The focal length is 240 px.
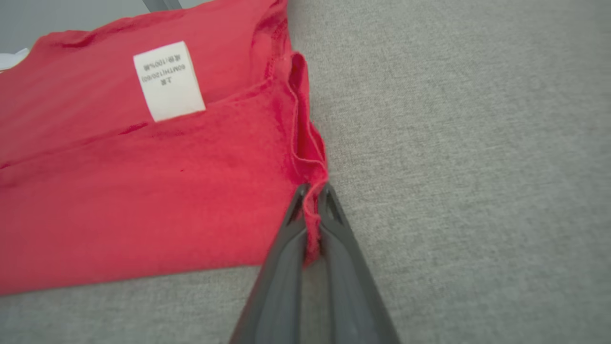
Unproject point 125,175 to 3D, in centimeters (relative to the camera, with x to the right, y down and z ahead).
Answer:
(-8.7, 0.2, 11.2)

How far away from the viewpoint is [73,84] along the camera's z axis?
0.158 metres

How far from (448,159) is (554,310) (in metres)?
0.063

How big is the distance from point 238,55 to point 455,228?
0.151 meters

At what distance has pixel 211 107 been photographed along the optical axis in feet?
0.393

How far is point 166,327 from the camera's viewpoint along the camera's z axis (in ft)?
0.275

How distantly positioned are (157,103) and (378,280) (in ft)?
0.410

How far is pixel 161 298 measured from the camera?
0.089 meters

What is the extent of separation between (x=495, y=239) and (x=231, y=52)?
0.171 metres

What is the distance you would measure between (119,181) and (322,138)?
10.0cm

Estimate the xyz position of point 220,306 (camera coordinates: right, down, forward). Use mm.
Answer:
(-31, 49, 85)

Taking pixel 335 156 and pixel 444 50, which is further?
pixel 444 50

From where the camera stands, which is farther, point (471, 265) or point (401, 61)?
point (401, 61)

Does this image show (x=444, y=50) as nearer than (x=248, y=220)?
No

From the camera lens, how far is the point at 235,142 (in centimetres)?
11.3

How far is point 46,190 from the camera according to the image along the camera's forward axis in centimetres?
11.5

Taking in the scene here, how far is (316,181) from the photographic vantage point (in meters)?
0.097

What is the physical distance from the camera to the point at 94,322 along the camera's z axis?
0.087m

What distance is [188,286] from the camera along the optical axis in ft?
0.294

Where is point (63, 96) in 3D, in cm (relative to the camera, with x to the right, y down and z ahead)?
(-16.5, -5.1, 15.3)

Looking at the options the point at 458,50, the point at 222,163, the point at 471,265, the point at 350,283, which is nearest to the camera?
the point at 350,283

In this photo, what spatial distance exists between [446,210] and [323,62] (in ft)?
0.354

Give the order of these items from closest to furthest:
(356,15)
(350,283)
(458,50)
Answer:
(350,283) → (458,50) → (356,15)
